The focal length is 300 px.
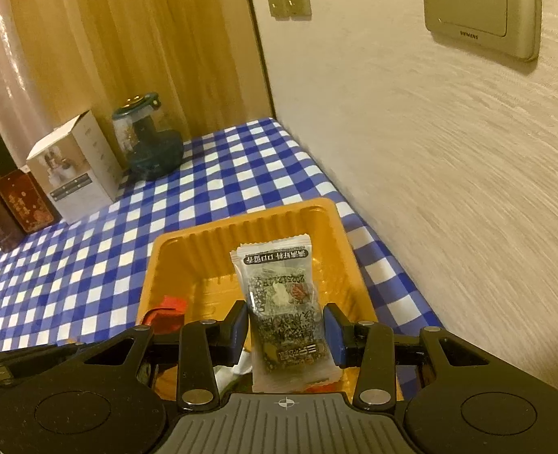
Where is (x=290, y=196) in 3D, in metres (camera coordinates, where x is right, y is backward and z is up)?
(0.018, -0.456, 0.045)

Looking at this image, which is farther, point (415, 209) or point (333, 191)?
point (333, 191)

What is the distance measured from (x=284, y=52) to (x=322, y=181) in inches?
9.57

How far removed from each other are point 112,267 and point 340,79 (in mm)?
417

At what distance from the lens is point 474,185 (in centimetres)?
17.5

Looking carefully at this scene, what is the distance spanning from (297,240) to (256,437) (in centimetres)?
10.8

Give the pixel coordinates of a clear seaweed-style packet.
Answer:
(283, 301)

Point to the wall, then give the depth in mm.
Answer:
(469, 199), 185 mm

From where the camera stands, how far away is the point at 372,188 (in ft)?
1.125

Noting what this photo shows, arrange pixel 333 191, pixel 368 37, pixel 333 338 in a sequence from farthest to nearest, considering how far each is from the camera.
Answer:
pixel 333 191 > pixel 368 37 > pixel 333 338

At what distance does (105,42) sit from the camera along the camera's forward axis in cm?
47.1

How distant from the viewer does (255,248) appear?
5.81 inches

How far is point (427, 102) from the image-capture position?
0.193m

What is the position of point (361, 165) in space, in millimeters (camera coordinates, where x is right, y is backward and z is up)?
(99, -350, 73)

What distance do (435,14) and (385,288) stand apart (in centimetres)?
26.3

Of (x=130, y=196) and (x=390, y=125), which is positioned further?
(x=130, y=196)

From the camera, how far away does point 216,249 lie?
0.348 m

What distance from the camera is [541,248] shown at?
12.7 centimetres

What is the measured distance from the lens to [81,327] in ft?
1.128
